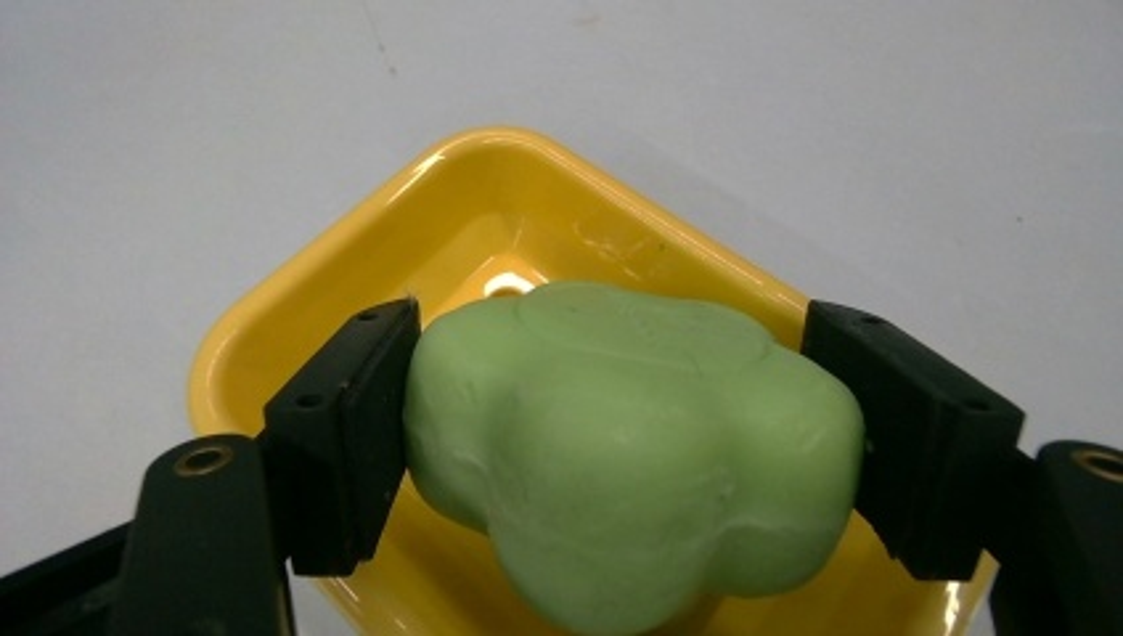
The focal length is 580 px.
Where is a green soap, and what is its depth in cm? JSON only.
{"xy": [634, 441], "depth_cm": 6.2}
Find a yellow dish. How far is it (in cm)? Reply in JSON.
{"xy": [501, 218], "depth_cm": 14.2}
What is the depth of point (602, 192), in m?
0.122
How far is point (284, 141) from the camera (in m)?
0.181
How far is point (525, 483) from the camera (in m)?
0.064
